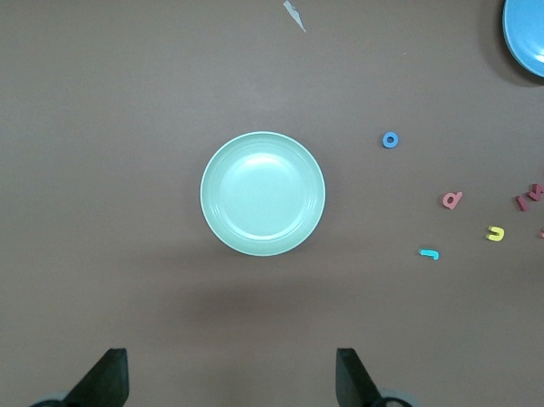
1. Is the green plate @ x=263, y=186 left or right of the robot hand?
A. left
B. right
B.
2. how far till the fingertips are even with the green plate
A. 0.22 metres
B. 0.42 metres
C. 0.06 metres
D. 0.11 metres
B.
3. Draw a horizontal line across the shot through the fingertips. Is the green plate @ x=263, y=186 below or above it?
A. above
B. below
A.
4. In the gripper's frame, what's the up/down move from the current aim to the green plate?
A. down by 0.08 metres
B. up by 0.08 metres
B.
